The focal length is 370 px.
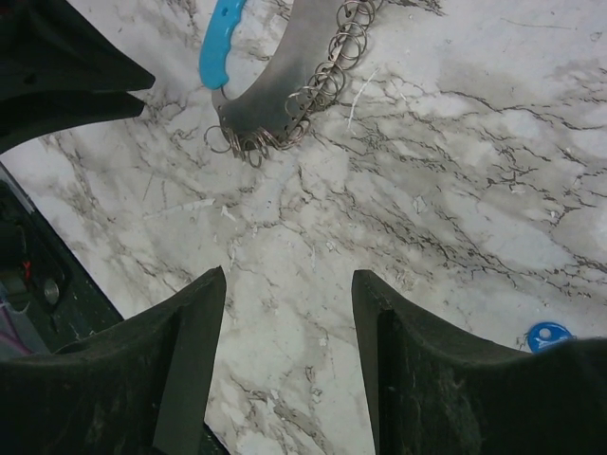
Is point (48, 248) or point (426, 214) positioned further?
point (48, 248)

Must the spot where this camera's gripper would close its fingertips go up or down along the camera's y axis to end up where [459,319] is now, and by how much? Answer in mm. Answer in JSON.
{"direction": "down", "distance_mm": 39}

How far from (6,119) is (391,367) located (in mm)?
268

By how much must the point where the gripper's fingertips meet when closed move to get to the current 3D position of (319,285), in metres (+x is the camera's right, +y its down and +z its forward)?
(0.017, 0.024, 0.129)

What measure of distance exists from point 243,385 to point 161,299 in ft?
0.381

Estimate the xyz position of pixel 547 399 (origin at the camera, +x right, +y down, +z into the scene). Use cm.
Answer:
(2.5, 1.7, 3.8)

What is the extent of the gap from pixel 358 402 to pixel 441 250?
0.127 metres

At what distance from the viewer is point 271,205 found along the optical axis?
0.962ft

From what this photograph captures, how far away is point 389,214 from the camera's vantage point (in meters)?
0.249

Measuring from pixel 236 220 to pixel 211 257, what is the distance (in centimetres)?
4.3

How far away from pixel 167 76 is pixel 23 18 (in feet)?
0.423

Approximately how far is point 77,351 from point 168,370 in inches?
0.83

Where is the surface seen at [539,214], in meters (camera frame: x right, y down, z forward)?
(0.132, -0.008, 0.209)

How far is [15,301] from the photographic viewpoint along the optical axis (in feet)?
1.584

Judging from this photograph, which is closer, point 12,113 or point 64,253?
point 12,113

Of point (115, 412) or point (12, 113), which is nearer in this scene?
point (115, 412)

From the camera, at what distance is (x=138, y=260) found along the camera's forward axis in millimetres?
373

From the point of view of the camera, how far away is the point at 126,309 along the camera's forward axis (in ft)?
1.273

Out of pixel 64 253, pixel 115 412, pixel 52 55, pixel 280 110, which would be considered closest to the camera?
pixel 115 412

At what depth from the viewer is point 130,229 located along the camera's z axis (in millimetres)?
376

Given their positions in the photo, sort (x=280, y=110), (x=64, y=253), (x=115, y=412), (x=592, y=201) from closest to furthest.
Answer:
(x=115, y=412)
(x=592, y=201)
(x=280, y=110)
(x=64, y=253)

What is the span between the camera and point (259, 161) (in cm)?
29.5

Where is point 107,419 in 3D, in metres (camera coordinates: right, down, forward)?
(-0.033, 0.031, 0.061)

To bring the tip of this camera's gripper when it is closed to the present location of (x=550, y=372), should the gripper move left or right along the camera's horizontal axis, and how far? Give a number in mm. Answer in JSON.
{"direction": "right", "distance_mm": 32}

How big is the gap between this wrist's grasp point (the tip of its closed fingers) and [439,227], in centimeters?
12.6

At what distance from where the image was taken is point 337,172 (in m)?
0.265

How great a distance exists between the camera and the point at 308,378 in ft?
0.944
